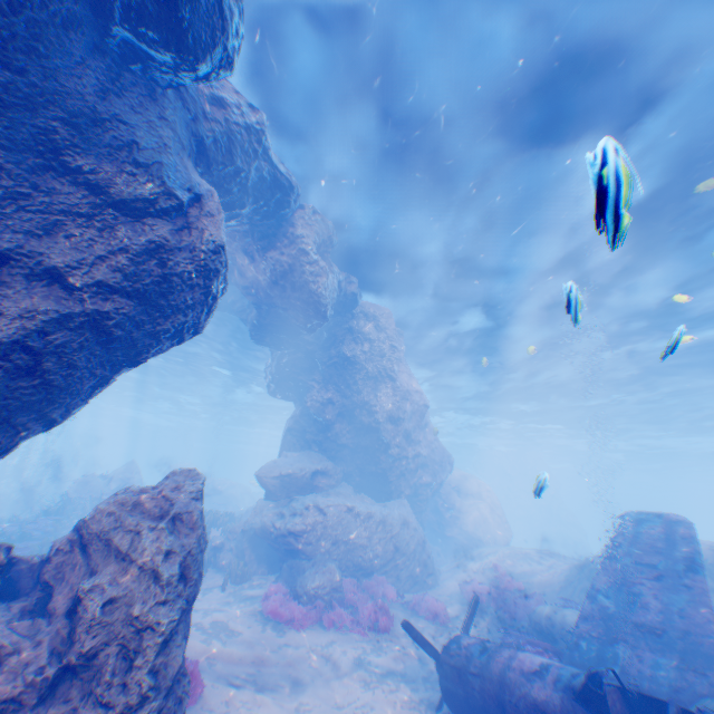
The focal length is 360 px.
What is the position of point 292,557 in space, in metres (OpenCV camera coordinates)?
(-2.44, 7.62, 13.59)

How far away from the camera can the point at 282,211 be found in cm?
1123

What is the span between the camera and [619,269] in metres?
14.0

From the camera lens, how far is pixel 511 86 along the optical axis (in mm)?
8469

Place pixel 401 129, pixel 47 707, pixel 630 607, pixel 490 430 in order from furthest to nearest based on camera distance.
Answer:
pixel 490 430 > pixel 401 129 > pixel 630 607 > pixel 47 707

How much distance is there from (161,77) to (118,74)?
0.67 meters

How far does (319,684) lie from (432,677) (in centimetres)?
306

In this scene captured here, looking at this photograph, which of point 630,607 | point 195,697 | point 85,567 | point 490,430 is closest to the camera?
point 85,567

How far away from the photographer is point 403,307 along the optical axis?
59.8 feet

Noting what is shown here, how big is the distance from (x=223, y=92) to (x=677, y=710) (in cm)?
1308

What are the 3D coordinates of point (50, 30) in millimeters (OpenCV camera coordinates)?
(-3729, -3974, 4348)

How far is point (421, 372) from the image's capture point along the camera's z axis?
2645cm

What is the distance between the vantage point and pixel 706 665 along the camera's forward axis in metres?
6.39

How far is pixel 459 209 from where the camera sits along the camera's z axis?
1202 cm

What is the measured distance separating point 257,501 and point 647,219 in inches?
702

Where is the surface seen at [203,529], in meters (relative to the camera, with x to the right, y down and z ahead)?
(-2.98, 3.35, 6.93)

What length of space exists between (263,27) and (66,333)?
7774mm

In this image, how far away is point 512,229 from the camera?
12617 mm

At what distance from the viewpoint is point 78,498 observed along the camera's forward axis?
19.0 meters

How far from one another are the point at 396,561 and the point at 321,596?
4.44 metres

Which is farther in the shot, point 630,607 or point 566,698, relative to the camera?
point 630,607

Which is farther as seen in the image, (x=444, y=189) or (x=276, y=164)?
(x=444, y=189)

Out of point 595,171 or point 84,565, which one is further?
point 84,565
